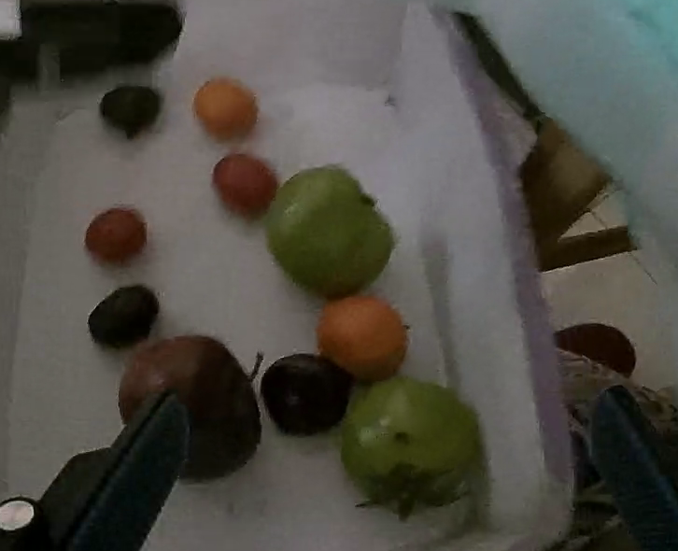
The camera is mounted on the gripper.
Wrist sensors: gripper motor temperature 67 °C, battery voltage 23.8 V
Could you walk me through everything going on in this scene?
A pale, shallow tray or box holds a scattering of round produce in green, orange, red and very dark colours, seen in dim light. The dark fingers of a gripper reach in from the lower left and lower right. Beyond the tray's right edge there is a pale blue-green surface, something brown and wooden-looking, and a bit of light floor.

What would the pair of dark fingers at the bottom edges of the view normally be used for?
Gripping and picking things up

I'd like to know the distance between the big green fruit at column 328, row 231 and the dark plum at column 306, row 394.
Somewhere around 7.5cm.

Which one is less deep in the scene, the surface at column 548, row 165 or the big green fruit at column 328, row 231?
The surface at column 548, row 165 is the nearer one.

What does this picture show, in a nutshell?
It shows a gripper's view of assorted fruit-like items spread out in a pale container.

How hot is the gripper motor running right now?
The gripper motor is at 67 °C.

